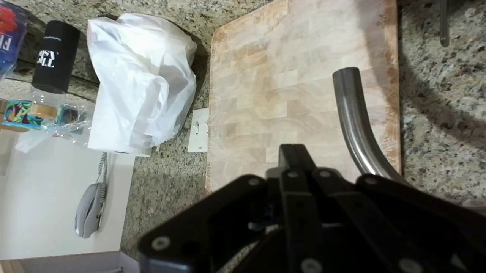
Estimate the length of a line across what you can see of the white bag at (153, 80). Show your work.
Real span ≈ 21.0 cm
Endpoints: (100, 81), (195, 80)
Span in the image = sqrt((195 - 100)^2 + (81 - 80)^2) = 95 px
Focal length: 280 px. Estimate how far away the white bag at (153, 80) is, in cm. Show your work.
Distance from the camera = focal length * real span / span in the image = 280 * 21.0 / 95 = 61.9 cm
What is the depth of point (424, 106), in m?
0.367
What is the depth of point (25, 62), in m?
0.725
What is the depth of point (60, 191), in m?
1.491
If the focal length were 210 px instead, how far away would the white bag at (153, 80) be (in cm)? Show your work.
Distance from the camera = focal length * real span / span in the image = 210 * 21.0 / 95 = 46.4 cm
